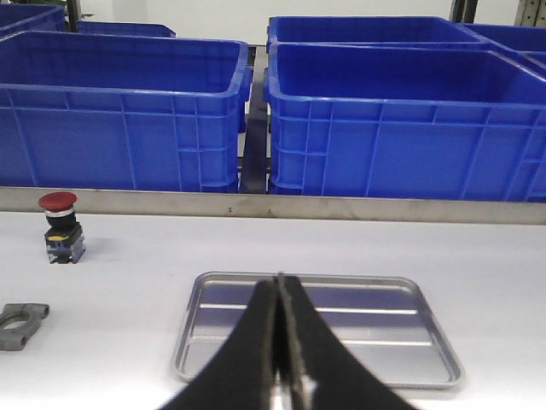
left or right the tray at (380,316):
right
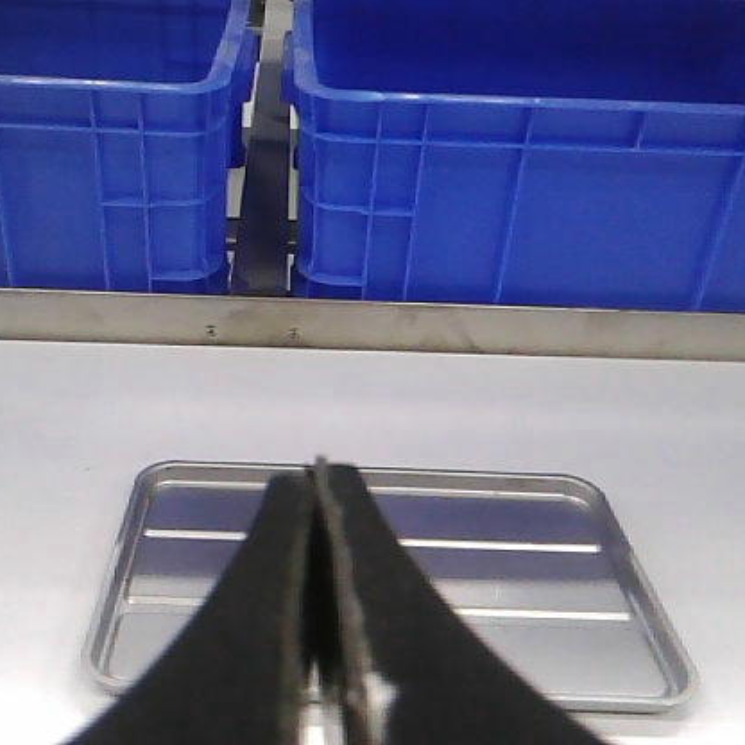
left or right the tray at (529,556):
right
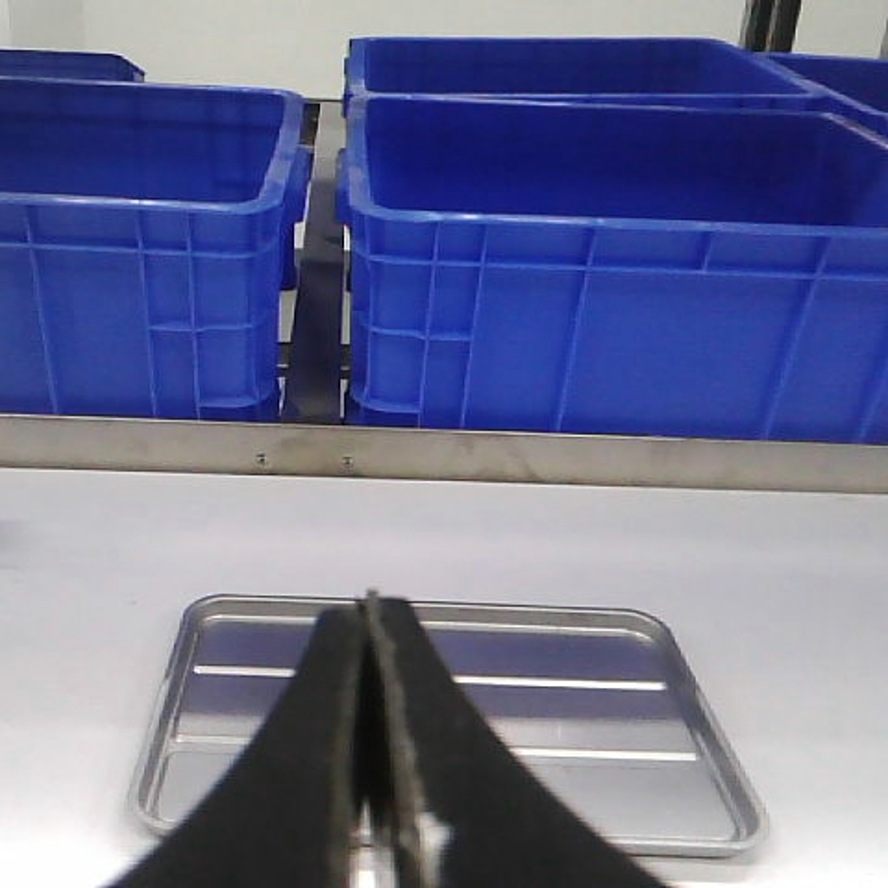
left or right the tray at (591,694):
right
